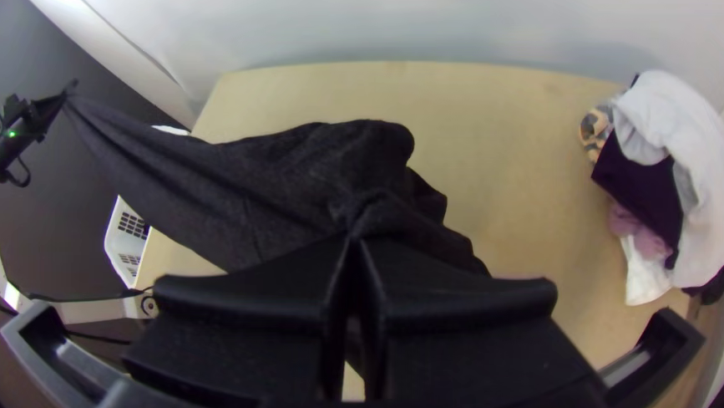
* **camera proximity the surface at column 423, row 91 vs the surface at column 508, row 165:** the surface at column 508, row 165
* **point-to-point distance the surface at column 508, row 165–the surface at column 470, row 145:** 6.8 cm
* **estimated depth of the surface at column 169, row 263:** 60.2 cm
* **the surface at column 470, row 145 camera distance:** 41.7 cm
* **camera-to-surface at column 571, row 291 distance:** 30.1 cm
